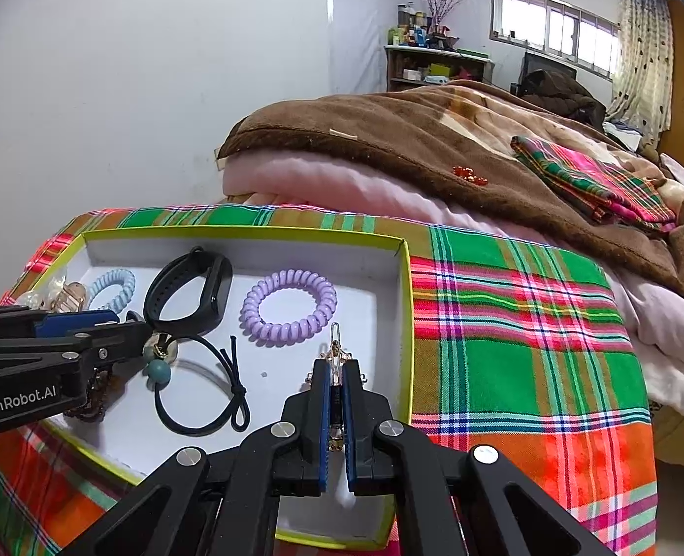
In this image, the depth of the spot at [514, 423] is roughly 4.6 inches.
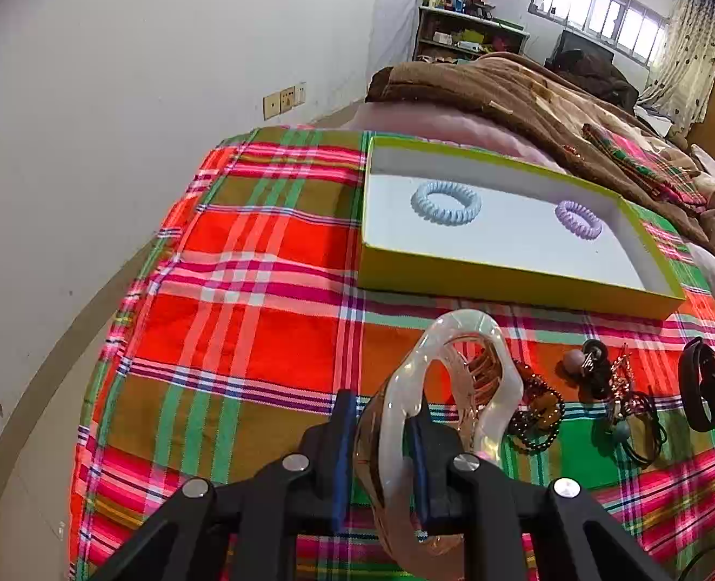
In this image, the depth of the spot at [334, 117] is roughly 56.7 inches.
